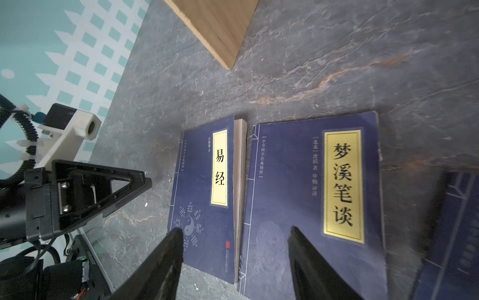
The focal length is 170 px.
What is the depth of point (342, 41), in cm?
20.1
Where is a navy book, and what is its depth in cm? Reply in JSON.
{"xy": [313, 177], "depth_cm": 17.5}
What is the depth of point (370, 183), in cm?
14.5
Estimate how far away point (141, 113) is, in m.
0.409
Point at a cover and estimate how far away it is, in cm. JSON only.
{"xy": [202, 214], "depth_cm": 23.5}
